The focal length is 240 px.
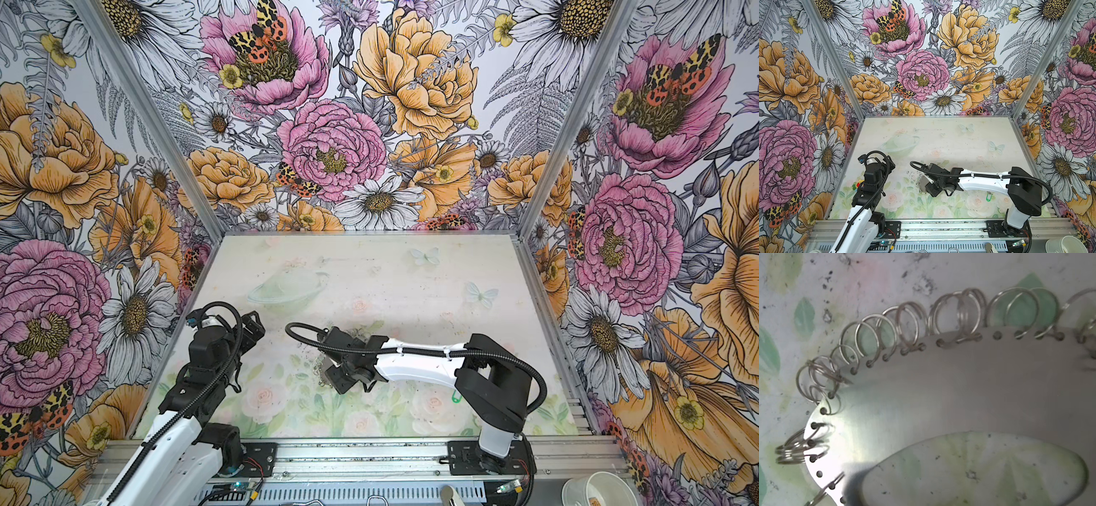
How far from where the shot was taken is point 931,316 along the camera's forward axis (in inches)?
5.78

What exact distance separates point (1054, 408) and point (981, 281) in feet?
0.24

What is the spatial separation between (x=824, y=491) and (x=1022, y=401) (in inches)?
4.67

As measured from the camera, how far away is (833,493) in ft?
0.41

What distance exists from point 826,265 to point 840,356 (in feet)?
0.17

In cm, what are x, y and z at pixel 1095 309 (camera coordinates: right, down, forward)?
(7.9, -3.1, 15.9)

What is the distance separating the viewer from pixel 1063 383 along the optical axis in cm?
15.2

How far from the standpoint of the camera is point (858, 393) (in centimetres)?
13.6

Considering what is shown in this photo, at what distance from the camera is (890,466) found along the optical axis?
13.4 centimetres

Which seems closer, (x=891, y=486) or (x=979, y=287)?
(x=891, y=486)

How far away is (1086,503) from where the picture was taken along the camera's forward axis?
146mm

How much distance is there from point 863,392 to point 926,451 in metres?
0.05

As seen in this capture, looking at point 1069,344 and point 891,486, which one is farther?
point 1069,344

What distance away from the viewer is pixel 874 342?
141 mm

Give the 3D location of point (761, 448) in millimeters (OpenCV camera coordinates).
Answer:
(-99, 38, 123)

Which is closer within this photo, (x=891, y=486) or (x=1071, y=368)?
(x=891, y=486)

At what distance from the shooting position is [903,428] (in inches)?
5.40

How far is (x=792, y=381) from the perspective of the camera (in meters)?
0.13

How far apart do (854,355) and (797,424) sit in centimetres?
5.1

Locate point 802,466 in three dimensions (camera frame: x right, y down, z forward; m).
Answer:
(-0.072, 0.047, 0.126)
